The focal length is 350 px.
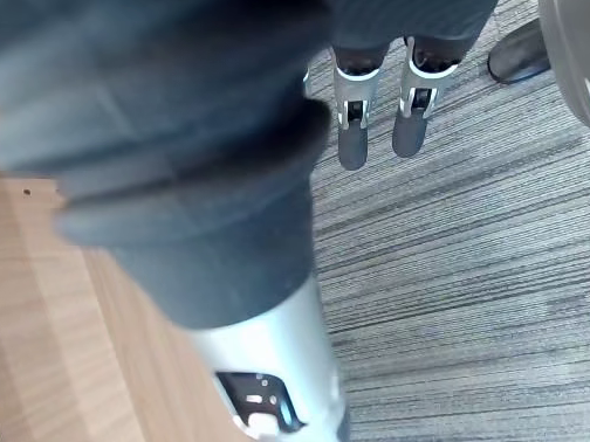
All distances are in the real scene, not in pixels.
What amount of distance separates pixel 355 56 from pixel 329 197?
541 mm

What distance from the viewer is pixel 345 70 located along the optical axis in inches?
5.11

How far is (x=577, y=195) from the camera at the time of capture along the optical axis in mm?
484

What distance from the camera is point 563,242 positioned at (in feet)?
1.631

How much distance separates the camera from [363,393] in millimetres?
658

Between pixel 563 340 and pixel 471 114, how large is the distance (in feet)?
1.215

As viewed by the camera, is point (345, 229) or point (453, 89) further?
point (345, 229)

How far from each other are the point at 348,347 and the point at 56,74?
0.690 metres

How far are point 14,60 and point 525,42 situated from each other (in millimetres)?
588

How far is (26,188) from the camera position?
75.6 centimetres

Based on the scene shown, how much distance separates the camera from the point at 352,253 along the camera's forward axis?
25.46 inches

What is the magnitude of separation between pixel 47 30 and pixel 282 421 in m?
0.066

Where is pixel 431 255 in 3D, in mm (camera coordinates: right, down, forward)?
(229, 58, 583)

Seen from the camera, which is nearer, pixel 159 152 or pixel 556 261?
pixel 159 152

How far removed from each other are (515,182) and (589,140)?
0.336 ft

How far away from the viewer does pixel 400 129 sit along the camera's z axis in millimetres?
170

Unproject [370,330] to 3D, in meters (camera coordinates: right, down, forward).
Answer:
(0.140, 0.204, 0.643)

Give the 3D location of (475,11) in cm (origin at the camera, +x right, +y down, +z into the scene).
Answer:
(3.8, -4.4, 7.6)

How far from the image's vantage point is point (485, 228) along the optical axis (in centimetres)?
54.3

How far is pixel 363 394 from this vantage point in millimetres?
658

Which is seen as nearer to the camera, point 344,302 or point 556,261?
point 556,261
